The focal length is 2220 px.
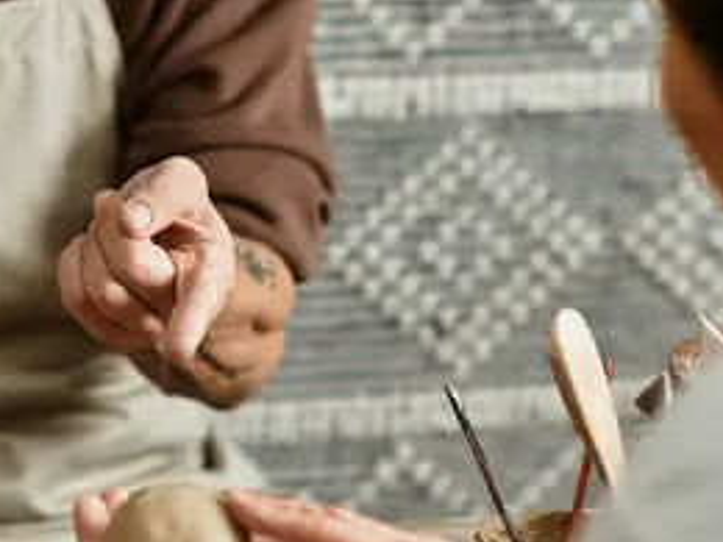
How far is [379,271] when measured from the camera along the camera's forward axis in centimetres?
227

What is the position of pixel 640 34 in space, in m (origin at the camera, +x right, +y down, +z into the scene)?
(0.29, -0.25, 2.34)

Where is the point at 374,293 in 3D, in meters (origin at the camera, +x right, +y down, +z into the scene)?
(0.01, 0.02, 2.27)

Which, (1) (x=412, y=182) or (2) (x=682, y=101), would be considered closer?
(2) (x=682, y=101)

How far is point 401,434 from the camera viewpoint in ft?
7.65

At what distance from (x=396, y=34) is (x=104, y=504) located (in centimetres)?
120

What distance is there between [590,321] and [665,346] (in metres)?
0.09

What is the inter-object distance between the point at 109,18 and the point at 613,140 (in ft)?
2.29

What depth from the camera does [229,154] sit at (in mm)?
1806

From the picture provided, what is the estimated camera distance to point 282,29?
1885mm

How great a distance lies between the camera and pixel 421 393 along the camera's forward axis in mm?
2326

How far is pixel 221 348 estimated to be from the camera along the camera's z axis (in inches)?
69.6

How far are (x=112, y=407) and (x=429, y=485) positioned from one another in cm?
61

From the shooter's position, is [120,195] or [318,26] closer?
[120,195]

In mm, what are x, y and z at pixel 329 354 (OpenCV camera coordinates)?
(-33, 85, 2271)

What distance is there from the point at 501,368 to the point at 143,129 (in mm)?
672

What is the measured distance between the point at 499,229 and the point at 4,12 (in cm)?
70

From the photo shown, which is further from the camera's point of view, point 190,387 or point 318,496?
point 318,496

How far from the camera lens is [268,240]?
1809 mm

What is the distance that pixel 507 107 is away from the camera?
2.29 metres

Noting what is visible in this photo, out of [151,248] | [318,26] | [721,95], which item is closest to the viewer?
[721,95]

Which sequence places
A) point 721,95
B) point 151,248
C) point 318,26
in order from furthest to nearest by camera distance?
point 318,26 > point 151,248 > point 721,95

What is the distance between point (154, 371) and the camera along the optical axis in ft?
5.78
